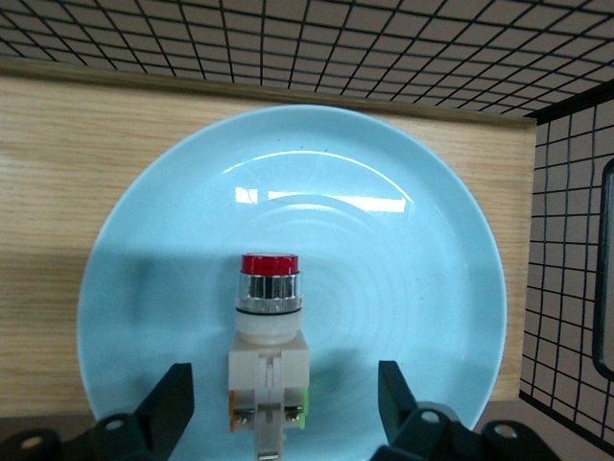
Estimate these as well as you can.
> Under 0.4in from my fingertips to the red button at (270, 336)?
no
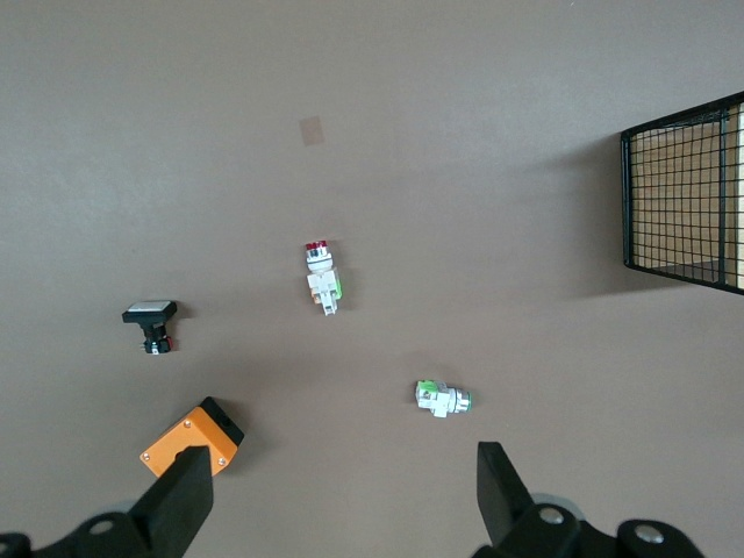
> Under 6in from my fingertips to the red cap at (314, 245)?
no
